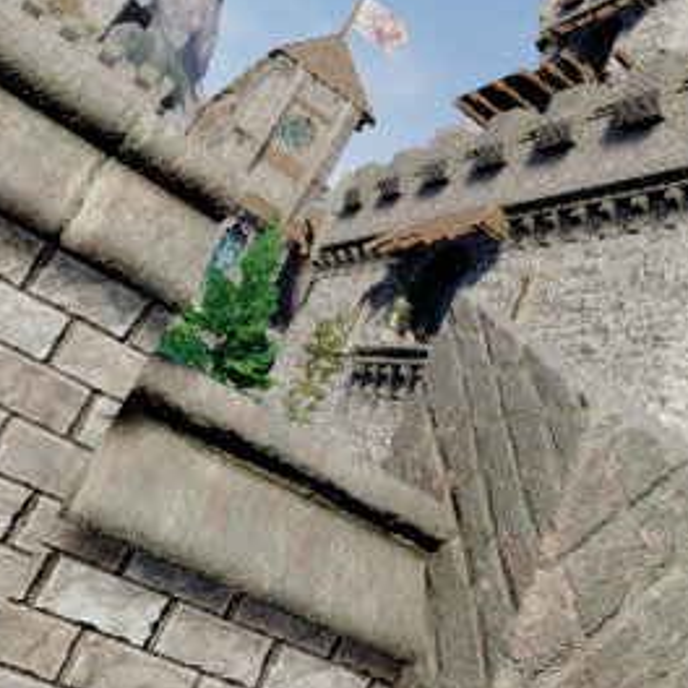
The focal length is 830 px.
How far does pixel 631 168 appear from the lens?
59.7 ft

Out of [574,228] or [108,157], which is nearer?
[108,157]

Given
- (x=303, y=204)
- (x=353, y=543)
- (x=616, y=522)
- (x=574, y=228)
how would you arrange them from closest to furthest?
(x=616, y=522)
(x=353, y=543)
(x=574, y=228)
(x=303, y=204)

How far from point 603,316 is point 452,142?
428 inches

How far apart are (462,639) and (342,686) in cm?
43

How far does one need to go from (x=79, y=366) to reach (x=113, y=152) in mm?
664

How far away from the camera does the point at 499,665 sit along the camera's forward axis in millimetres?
2675

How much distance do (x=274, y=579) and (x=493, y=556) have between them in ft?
2.37

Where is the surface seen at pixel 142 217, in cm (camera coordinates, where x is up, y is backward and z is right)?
(41, -261, -61)

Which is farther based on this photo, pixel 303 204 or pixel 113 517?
pixel 303 204

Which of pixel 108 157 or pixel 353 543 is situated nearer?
pixel 108 157

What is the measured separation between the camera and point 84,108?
2558 mm

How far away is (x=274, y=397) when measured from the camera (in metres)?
30.4

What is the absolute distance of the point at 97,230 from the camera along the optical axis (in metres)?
2.48

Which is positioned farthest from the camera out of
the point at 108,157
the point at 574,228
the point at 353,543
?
the point at 574,228

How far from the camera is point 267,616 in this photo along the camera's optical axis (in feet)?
9.40

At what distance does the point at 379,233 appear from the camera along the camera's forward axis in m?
28.8

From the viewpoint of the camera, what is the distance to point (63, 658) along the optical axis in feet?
8.55

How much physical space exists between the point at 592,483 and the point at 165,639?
1.39m

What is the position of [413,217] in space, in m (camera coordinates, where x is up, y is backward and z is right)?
(4.29, -27.14, 2.35)

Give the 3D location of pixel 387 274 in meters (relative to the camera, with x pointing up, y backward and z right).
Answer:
(2.44, -27.64, 1.52)

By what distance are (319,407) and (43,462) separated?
963 inches

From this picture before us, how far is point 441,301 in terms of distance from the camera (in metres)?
25.4
